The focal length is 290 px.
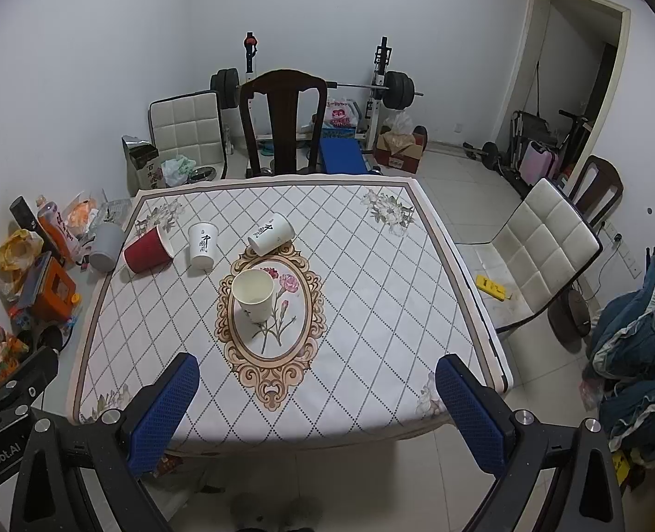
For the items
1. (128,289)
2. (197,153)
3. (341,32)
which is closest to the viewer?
(128,289)

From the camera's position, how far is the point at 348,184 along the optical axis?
0.844m

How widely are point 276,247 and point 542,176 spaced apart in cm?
281.8

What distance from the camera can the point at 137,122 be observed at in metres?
1.068

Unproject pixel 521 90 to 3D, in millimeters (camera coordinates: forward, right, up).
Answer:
(2100, 2120, 1910)

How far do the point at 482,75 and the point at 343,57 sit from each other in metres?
1.435

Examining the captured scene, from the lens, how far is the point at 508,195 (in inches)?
92.01

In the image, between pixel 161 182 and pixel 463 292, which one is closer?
pixel 463 292

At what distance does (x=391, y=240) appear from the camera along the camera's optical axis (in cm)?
70.2

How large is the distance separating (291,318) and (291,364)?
0.094m

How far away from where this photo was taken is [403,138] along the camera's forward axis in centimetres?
213.6

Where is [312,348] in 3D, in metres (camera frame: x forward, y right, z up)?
(0.508, -0.028, -0.151)

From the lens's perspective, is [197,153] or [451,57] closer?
[197,153]

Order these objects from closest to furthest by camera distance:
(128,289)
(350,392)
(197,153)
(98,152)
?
1. (350,392)
2. (128,289)
3. (98,152)
4. (197,153)

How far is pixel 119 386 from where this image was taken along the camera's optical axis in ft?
1.329

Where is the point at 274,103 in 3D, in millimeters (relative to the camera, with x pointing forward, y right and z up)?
(1191, -248, 783)

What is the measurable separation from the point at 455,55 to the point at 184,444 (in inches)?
122.15

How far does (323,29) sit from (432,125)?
4.797 feet

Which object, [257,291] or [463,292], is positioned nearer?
[257,291]

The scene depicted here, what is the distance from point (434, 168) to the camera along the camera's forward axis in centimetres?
244.0

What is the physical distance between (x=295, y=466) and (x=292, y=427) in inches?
28.81

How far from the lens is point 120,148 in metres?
0.954

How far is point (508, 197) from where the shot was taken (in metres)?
2.313
